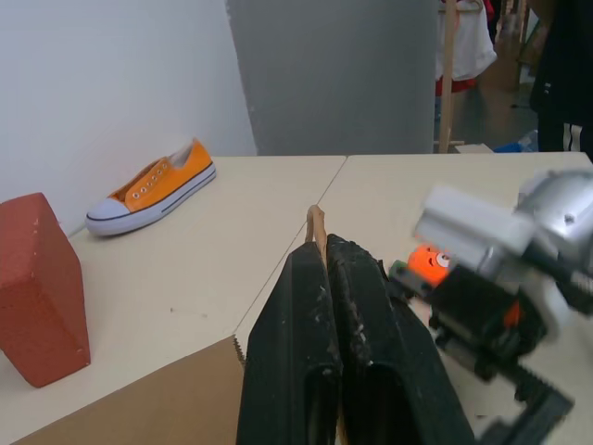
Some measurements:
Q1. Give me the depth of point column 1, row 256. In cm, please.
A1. Estimated at 33.5 cm.

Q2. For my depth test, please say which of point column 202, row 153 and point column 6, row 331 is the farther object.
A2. Point column 202, row 153 is farther.

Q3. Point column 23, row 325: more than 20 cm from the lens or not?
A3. Yes

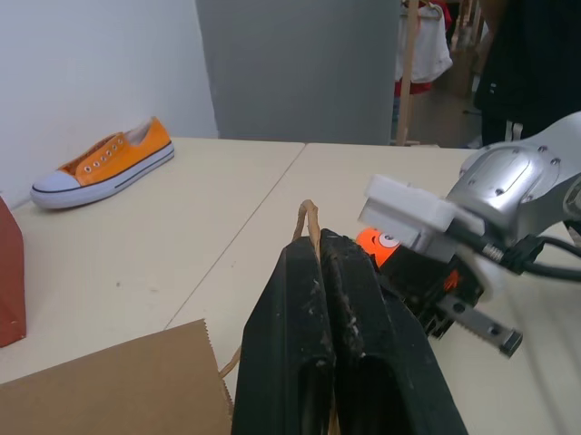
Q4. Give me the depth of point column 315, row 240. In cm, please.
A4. Estimated at 8.8 cm.

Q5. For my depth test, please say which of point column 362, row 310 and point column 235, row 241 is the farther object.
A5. Point column 235, row 241 is farther.

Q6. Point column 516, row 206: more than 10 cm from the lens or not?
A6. Yes

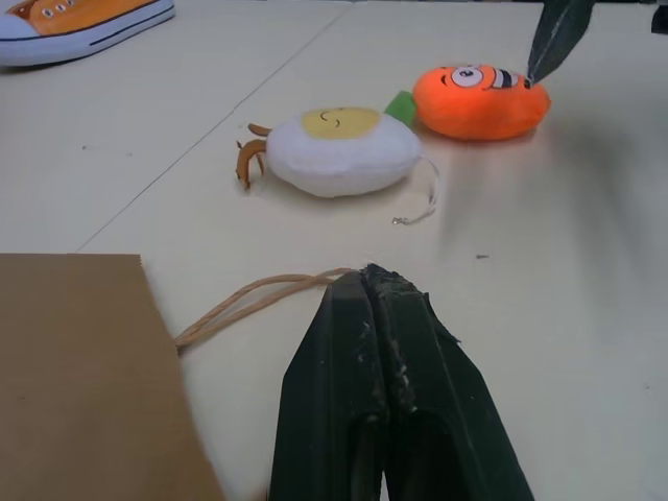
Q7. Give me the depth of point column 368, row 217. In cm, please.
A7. Estimated at 24.0 cm.

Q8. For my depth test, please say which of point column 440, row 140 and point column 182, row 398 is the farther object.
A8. Point column 440, row 140 is farther.

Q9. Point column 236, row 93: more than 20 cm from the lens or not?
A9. Yes

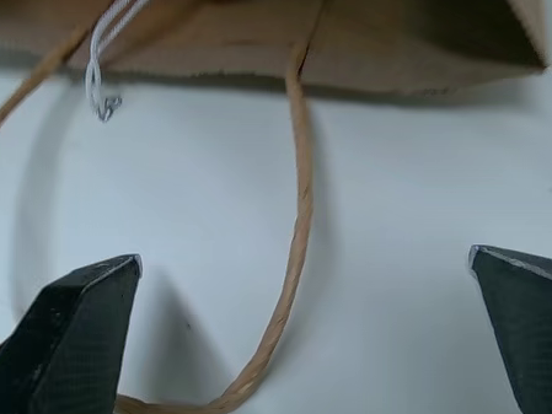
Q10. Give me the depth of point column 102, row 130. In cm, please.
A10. Estimated at 14.7 cm.

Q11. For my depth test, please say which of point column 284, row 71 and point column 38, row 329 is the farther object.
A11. Point column 284, row 71 is farther.

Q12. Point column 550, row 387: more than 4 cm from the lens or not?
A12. Yes

